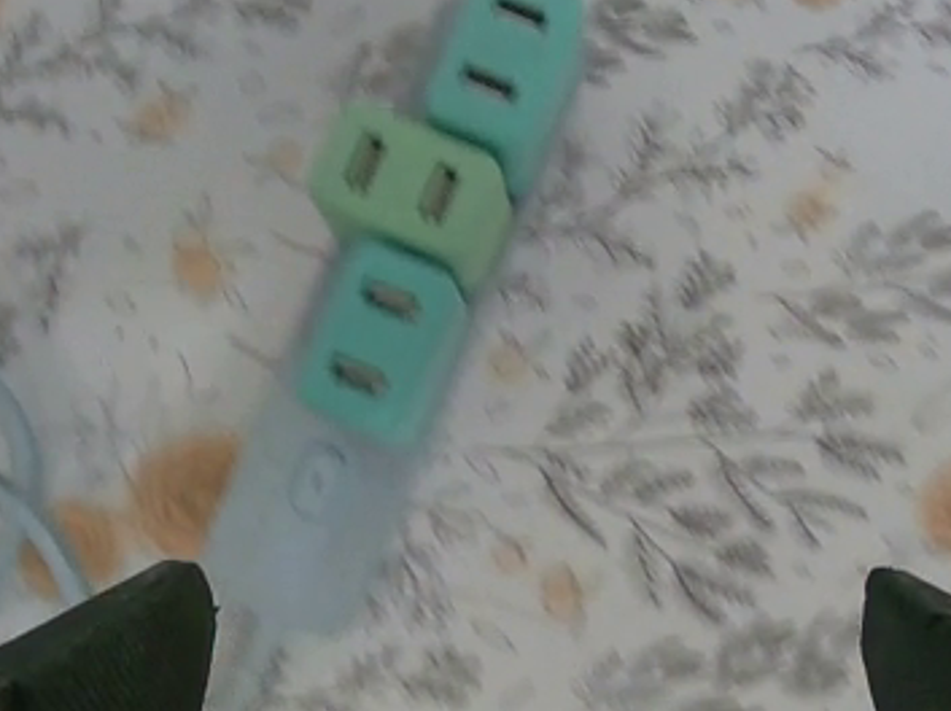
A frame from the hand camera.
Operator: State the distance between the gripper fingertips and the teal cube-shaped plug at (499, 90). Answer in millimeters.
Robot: 137 mm
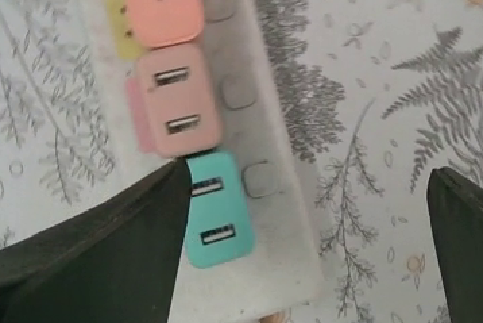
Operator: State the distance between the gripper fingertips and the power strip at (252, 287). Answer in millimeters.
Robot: 112 mm
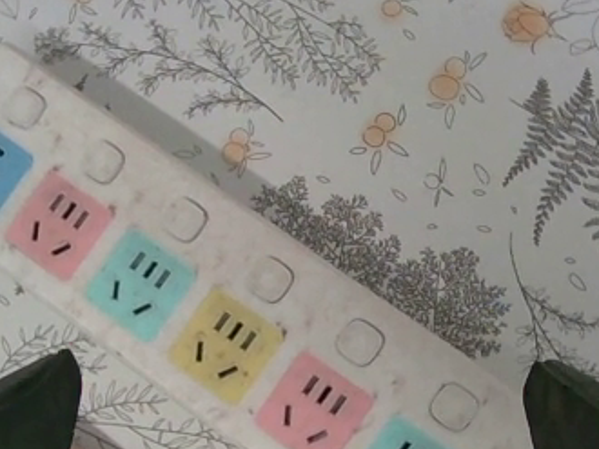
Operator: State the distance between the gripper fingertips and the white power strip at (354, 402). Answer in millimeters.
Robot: 123 mm
